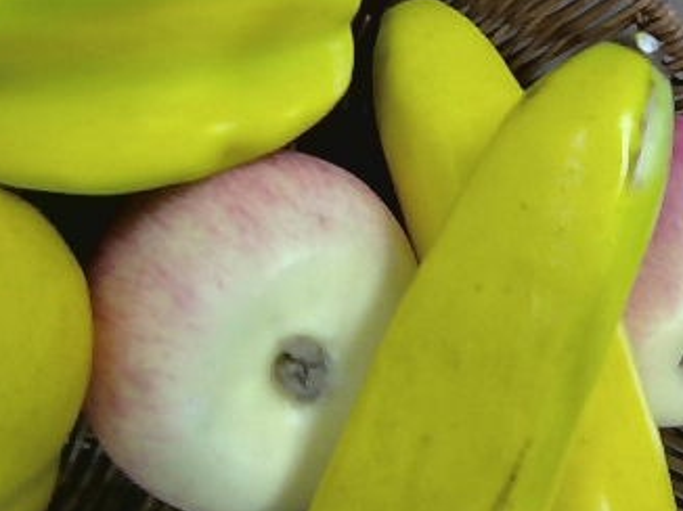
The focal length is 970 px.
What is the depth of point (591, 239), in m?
0.173
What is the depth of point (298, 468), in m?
0.192
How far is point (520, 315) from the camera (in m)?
0.171
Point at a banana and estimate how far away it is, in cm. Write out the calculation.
Pixel: (441, 480)
Edge pixels: (395, 316), (587, 395)
Size in pixels = sqrt((587 - 395)^2 + (395 - 316)^2) = 208 px
Actual size: about 3.7 cm
Depth = focal length * actual size / size in pixels = 970 * 3.7 / 208 = 17.3 cm
